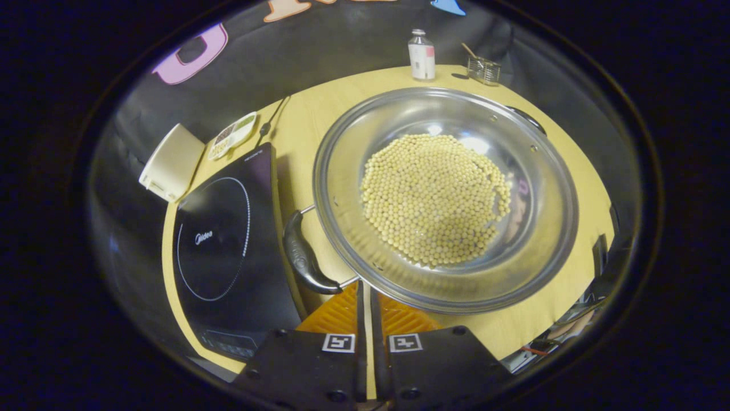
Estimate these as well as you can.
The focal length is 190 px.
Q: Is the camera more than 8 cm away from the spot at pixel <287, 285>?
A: yes
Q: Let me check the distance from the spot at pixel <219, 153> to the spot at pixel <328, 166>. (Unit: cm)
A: 37.9 cm
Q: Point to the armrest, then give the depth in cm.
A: not found
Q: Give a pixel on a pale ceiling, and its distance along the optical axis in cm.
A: no pale ceiling in this image
